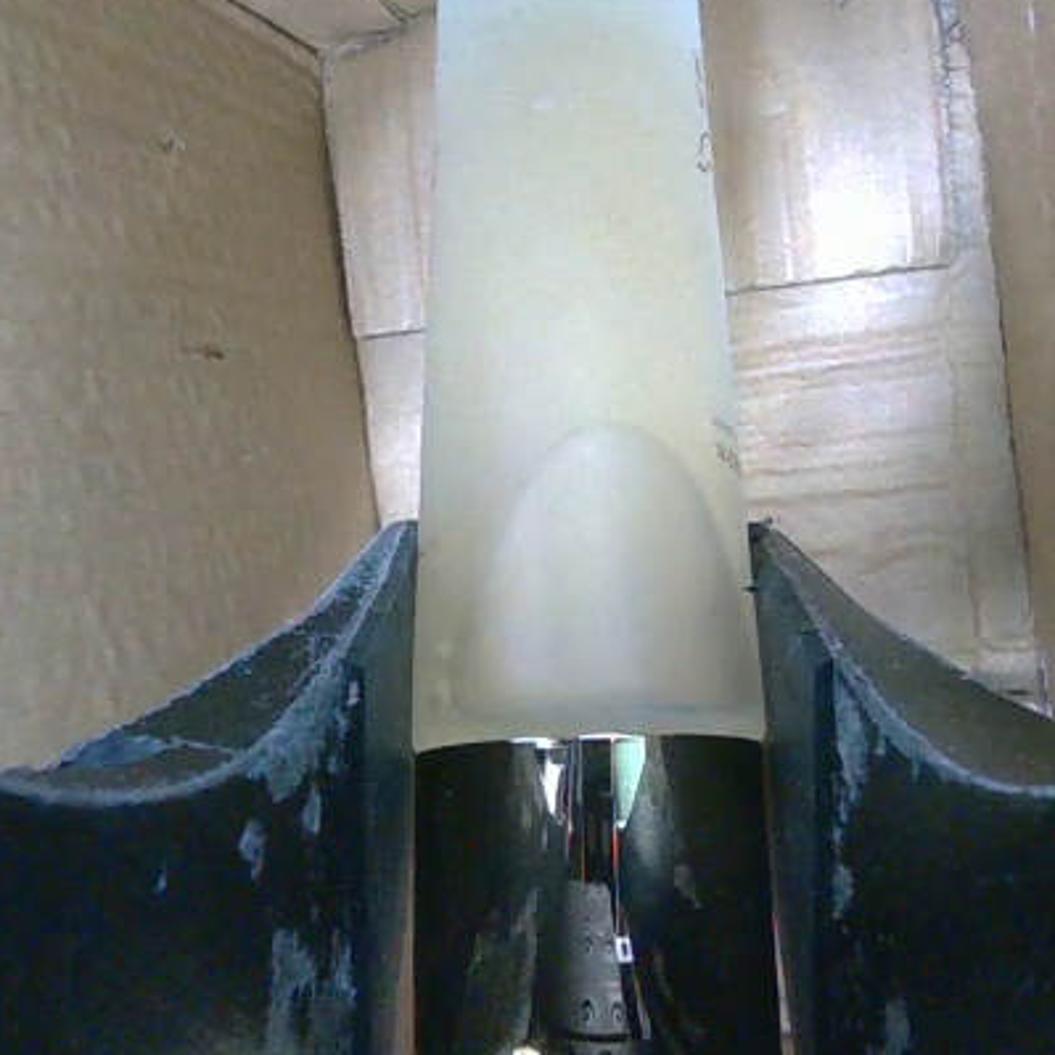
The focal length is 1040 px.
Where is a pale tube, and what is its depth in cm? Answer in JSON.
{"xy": [585, 604], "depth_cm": 11.2}
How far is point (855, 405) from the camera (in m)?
0.226
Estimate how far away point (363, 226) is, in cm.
24.8
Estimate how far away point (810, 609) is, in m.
0.107
